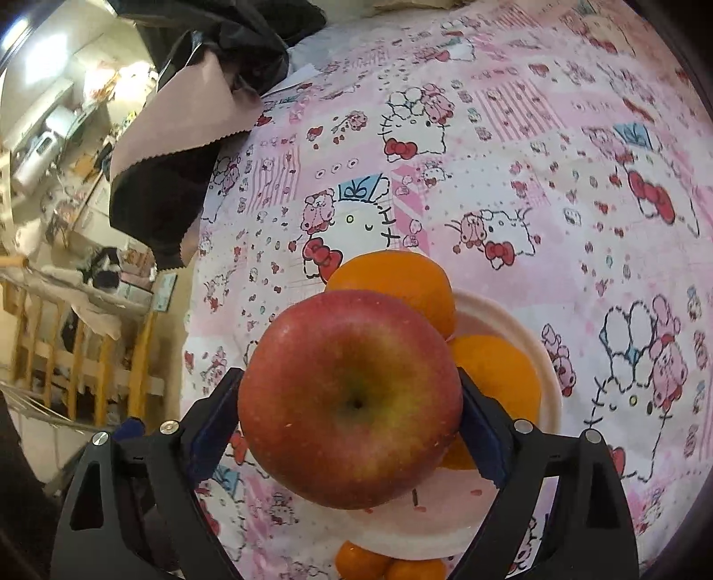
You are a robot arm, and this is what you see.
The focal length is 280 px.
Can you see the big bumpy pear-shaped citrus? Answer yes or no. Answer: no
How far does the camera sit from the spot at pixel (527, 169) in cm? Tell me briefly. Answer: Maybe 18.9cm.
